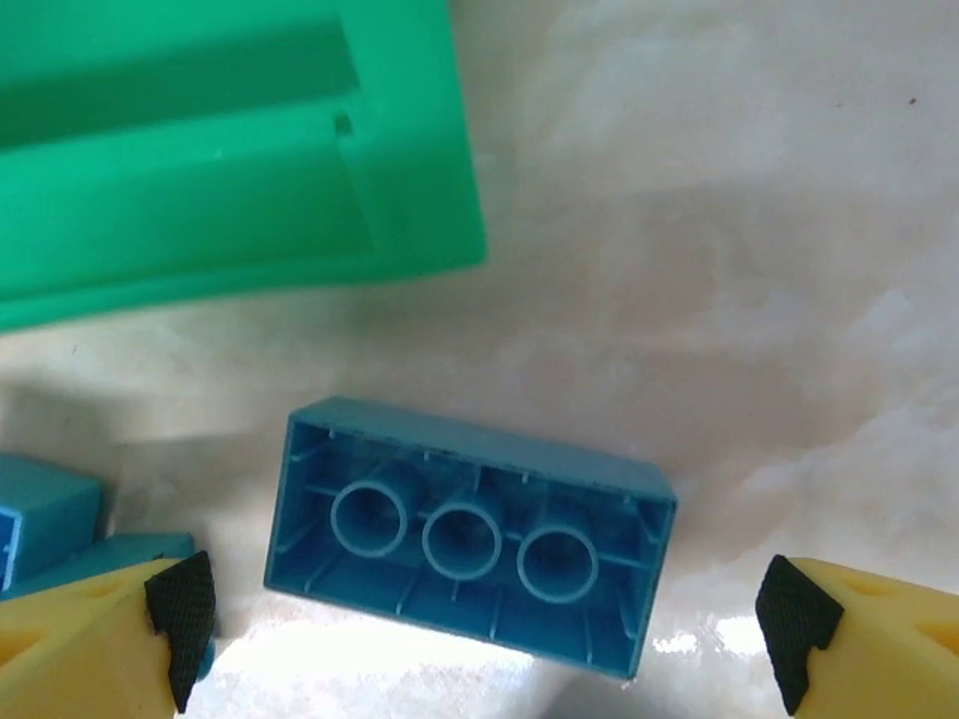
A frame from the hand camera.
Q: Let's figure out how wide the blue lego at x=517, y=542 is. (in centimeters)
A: Roughly 3.6 centimeters.
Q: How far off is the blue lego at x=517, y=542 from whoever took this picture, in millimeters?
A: It's about 105 millimeters away.
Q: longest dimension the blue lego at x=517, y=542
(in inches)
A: 2.5 inches end to end.
